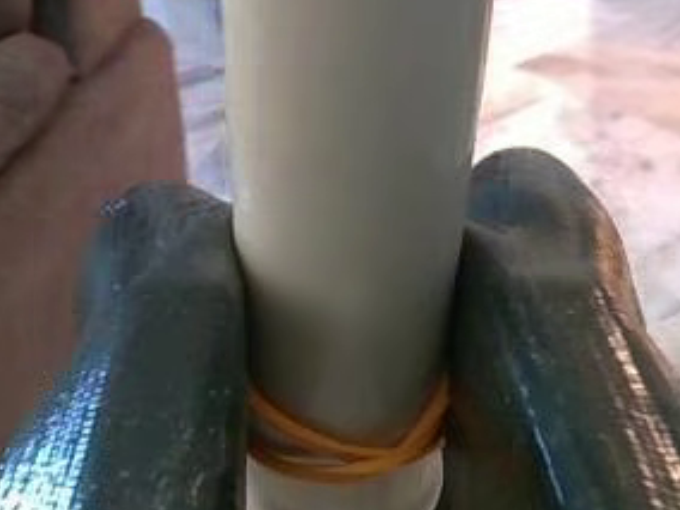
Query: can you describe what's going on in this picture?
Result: two dark, shiny gripper fingers are on either side of a smooth, pale cylinder with an orange band wrapped around it. part of a person's hand shows on the left, and the background is bright and blurry.
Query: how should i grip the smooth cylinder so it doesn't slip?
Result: squeeze firmly and evenly from both sides
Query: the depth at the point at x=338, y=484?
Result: 3.7 inches.
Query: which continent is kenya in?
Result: africa
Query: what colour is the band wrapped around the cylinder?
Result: the band is orange.
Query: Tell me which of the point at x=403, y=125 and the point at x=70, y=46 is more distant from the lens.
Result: The point at x=70, y=46.
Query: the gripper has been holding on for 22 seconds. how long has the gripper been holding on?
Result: it's been holding on for 22 seconds.
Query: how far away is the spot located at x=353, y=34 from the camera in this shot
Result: 2.7 inches.
